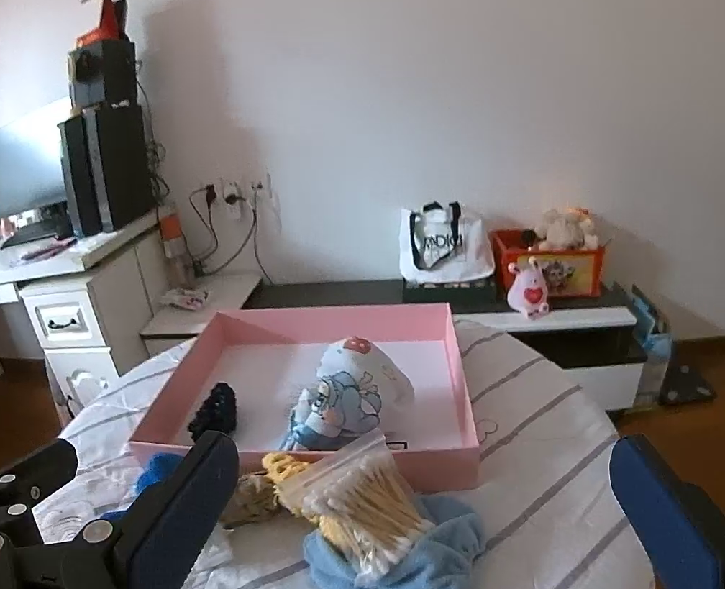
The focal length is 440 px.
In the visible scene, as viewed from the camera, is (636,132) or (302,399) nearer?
(302,399)

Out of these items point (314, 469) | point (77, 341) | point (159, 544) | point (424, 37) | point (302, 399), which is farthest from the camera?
point (424, 37)

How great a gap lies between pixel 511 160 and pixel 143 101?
53.55 inches

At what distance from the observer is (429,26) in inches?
49.47

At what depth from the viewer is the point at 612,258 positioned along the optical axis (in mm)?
1518

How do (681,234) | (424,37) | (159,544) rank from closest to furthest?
(159,544) → (424,37) → (681,234)

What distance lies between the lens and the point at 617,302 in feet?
4.329

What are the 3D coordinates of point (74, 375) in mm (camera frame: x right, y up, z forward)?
(-953, -249, 1214)

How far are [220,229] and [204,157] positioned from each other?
0.886 feet

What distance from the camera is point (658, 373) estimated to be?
128.9 centimetres

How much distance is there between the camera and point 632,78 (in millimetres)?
1235

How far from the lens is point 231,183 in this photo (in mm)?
1512

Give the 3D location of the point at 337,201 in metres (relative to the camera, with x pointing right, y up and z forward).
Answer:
(-0.089, 0.322, 1.513)

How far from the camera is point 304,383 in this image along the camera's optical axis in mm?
481

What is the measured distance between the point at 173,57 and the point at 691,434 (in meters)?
2.327

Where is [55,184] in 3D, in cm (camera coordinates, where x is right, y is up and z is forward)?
(-121.7, 43.2, 139.8)

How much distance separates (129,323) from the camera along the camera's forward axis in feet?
4.190

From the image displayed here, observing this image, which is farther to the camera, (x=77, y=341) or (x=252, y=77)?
(x=252, y=77)

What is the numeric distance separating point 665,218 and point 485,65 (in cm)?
91.9

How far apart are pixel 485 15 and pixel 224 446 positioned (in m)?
1.537

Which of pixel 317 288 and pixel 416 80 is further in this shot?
pixel 317 288

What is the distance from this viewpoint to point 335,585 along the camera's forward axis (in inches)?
9.83

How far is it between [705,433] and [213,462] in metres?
1.761
